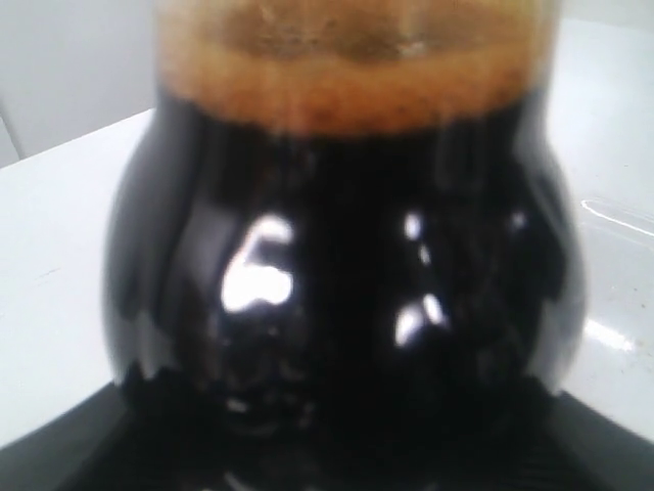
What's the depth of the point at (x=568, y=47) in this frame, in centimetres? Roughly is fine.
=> About 57 cm.
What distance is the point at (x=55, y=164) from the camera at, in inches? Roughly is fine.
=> About 16 in.
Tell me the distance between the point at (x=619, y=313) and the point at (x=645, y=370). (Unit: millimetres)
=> About 36 mm.
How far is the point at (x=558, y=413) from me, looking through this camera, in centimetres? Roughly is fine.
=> About 8 cm.
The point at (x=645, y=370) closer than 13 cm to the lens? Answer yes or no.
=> No.
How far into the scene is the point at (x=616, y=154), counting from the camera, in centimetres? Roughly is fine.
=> About 39 cm.
